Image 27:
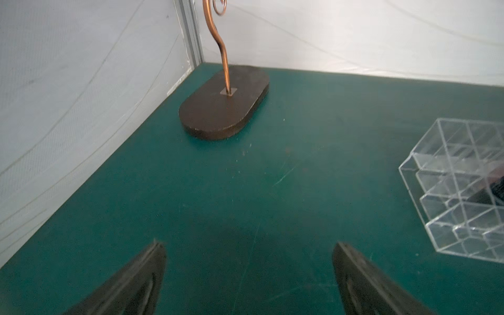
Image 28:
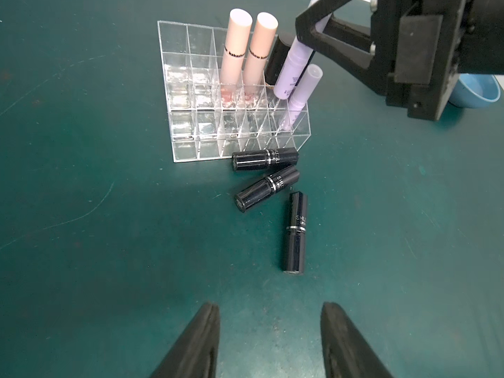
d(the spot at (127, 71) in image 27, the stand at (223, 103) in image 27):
18.9 cm.
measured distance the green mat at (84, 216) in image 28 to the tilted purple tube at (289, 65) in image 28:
20.9 cm.
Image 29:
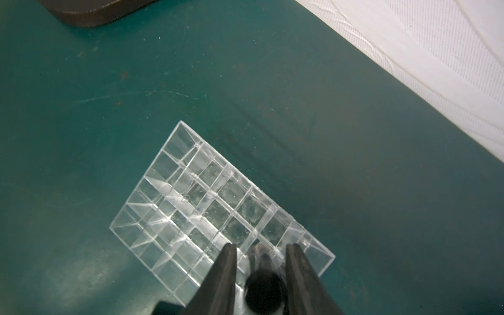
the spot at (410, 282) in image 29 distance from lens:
19.2 cm.
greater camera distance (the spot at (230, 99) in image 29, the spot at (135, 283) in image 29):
The spot at (230, 99) in image 29.
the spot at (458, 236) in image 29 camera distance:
21.0 cm.
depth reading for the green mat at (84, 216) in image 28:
21.1 cm.
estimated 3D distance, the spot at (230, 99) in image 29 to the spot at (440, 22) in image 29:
26.7 cm.
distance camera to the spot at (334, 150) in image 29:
22.6 cm.
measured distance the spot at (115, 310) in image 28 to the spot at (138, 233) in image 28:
5.7 cm.
